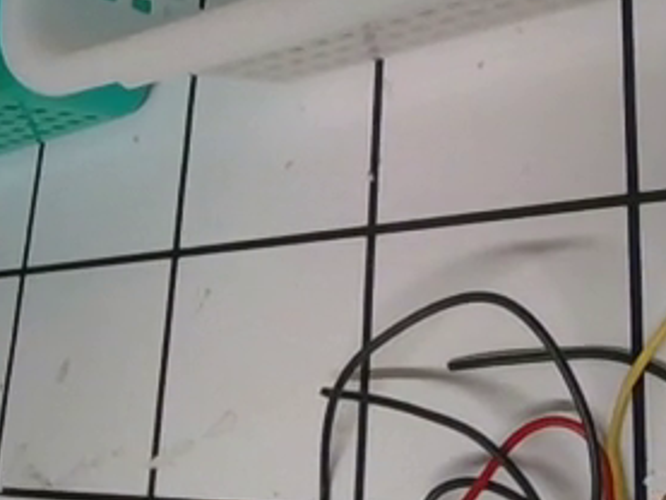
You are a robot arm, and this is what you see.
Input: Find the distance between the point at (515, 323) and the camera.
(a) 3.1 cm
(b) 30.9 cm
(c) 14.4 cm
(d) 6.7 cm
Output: b
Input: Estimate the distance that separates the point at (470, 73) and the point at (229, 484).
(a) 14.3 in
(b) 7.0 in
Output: b
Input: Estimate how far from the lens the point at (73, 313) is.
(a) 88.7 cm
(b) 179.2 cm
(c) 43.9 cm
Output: c
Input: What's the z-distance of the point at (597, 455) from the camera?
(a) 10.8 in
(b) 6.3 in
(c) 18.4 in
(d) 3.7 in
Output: a
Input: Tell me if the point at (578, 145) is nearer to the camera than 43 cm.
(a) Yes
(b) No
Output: a
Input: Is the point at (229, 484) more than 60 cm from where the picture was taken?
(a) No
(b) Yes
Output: a
